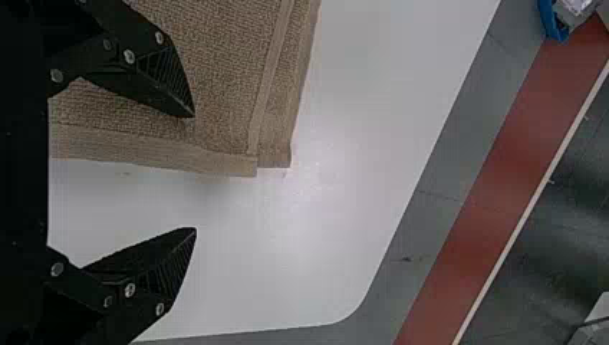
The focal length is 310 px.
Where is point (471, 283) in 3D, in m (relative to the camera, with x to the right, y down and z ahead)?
(1.236, 0.857, 2.353)

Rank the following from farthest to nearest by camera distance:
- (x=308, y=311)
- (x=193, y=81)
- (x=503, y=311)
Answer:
1. (x=503, y=311)
2. (x=308, y=311)
3. (x=193, y=81)

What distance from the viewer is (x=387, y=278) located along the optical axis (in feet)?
5.847

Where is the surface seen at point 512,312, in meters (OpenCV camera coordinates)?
(1.981, 1.382, 3.017)

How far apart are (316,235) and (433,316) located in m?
2.359

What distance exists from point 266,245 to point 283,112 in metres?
0.115

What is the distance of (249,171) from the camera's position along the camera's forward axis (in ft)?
0.739

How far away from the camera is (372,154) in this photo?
0.291m

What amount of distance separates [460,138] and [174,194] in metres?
1.699

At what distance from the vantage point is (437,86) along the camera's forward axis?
0.982 feet

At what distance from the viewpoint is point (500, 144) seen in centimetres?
185.7

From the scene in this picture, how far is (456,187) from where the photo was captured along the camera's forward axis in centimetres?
178.7

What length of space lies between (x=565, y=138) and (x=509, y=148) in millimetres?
716

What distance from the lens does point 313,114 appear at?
0.811ft

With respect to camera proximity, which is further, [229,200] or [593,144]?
[593,144]

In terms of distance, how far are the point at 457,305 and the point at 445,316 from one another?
0.127m

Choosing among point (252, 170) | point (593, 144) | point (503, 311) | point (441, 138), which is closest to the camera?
point (252, 170)

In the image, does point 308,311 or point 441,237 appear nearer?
point 308,311

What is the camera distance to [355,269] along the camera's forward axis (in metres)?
0.337

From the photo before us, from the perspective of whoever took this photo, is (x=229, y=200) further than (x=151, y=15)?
Yes

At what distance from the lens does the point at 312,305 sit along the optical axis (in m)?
0.324

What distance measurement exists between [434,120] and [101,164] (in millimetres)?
286

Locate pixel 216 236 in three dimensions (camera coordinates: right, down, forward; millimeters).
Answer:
(-73, 51, 243)
